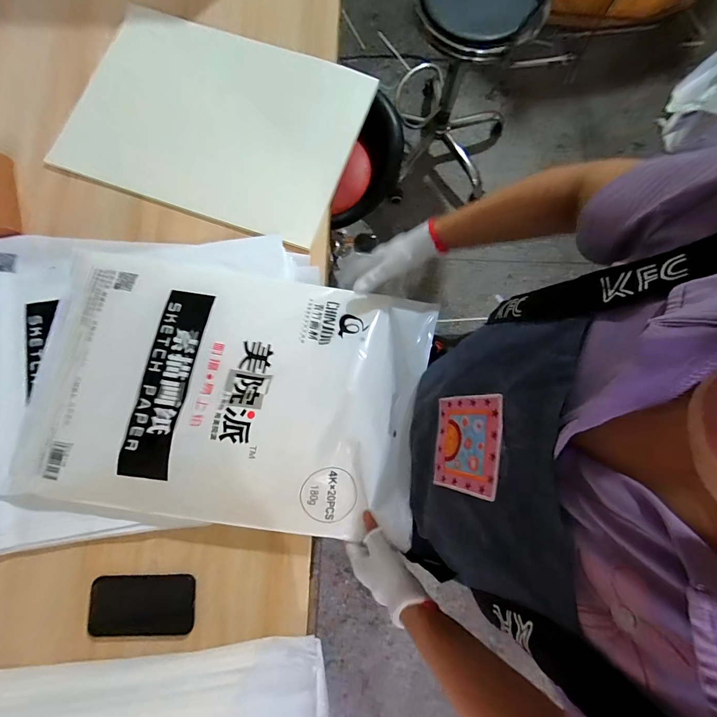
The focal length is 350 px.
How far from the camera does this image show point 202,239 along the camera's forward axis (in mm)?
619

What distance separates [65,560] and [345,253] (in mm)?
1238

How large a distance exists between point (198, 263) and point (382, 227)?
39.83 inches

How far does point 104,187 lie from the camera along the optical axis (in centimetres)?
61.1

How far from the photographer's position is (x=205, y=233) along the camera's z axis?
61.4 centimetres

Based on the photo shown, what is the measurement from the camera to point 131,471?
1.598 feet

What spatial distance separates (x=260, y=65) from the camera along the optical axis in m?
0.640

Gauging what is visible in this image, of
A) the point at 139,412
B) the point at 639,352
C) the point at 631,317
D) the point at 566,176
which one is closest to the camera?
the point at 639,352

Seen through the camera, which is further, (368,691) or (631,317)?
(368,691)

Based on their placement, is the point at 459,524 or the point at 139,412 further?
the point at 139,412

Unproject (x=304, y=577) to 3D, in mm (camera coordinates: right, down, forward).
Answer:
(-79, 317, 524)

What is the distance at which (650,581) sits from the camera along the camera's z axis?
178 mm

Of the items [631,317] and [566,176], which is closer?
[631,317]

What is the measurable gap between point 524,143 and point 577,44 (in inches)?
20.77

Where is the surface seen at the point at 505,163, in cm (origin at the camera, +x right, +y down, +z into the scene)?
(62.5, -83.6, 150.8)

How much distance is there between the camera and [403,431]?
491mm

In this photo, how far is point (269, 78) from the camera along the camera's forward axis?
2.164 ft

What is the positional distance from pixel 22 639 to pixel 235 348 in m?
0.509

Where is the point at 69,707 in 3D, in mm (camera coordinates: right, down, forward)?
(-326, 393, 401)

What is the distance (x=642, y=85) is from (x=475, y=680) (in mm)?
2298

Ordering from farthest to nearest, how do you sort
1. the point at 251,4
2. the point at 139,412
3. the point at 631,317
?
the point at 251,4
the point at 139,412
the point at 631,317

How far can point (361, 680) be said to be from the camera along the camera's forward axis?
1.243 m

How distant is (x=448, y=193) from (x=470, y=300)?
1.576 feet
